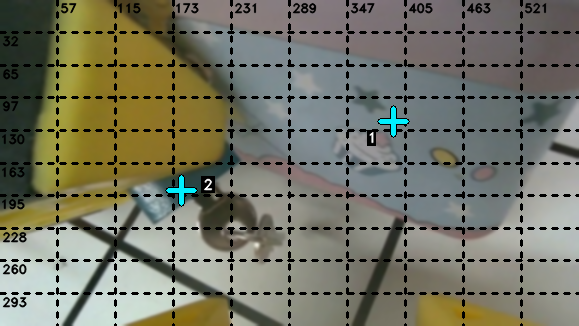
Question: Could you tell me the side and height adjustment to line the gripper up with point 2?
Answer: left by 3.1 cm and up by 3.1 cm

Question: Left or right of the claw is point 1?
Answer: right

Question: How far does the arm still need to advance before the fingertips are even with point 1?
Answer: 0.8 cm

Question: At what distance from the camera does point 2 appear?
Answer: 8.5 cm

